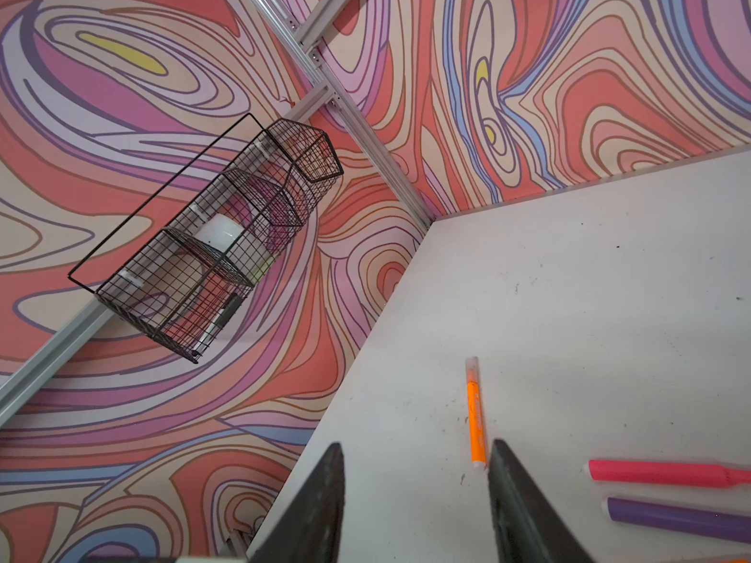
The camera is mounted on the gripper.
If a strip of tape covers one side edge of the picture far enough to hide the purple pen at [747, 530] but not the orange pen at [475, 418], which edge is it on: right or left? Right.
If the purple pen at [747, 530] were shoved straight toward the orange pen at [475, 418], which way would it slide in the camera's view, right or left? Left.
